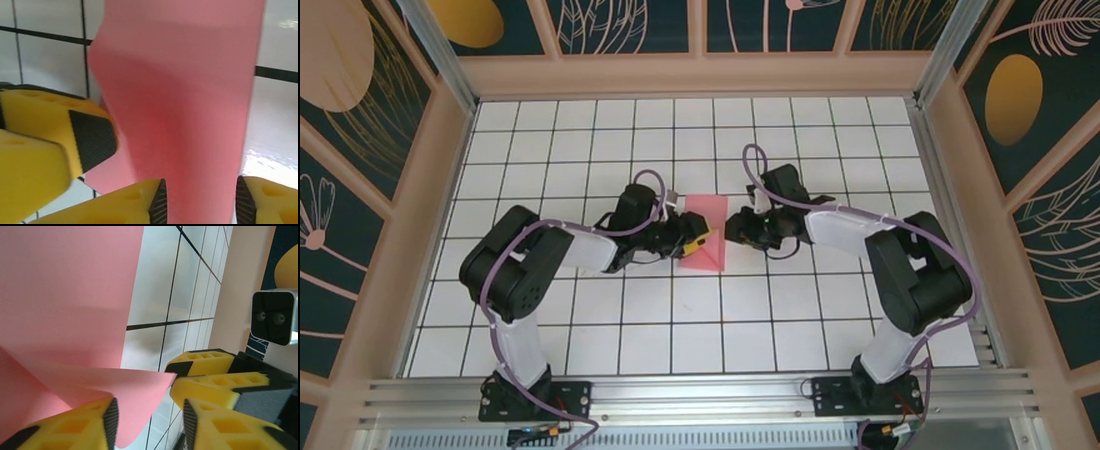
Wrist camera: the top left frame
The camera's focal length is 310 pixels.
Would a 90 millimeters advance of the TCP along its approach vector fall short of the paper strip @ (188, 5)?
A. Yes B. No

B

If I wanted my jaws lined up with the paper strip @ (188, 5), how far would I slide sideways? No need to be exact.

Left 5 millimeters.

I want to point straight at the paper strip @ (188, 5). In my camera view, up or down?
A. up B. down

A

